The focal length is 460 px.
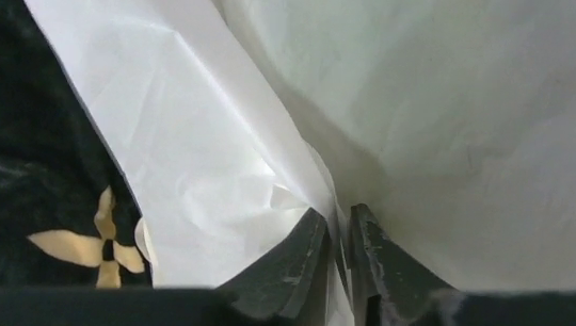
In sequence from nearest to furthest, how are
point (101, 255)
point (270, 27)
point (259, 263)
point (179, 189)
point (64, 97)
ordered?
point (259, 263)
point (270, 27)
point (179, 189)
point (64, 97)
point (101, 255)

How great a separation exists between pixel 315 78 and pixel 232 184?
0.154ft

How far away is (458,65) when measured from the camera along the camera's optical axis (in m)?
0.128

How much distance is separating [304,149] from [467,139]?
0.050 metres

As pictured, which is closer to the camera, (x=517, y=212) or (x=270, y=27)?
(x=517, y=212)

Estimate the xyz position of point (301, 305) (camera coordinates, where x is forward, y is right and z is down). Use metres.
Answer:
(0.075, 0.002, 0.023)

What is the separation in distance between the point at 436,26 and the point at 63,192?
1.486 ft

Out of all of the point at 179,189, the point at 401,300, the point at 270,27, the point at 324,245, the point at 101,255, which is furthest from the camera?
the point at 101,255

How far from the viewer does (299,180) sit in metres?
0.141

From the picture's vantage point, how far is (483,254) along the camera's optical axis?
0.452 ft

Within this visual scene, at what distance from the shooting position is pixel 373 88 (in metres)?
0.140

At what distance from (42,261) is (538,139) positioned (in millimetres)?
500

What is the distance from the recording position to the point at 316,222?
0.125 m

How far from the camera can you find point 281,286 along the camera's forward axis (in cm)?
8.3

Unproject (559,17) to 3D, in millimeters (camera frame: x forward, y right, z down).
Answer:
(107, 68, -37)

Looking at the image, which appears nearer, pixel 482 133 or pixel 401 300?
pixel 401 300

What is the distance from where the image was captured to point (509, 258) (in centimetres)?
13.4

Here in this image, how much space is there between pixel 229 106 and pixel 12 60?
39.7cm

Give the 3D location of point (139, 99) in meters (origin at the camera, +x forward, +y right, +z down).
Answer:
(0.174, -0.053, -0.023)

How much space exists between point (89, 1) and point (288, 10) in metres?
0.072

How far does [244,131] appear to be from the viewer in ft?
0.502

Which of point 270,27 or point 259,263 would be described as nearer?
point 259,263

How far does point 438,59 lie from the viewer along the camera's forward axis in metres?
0.131
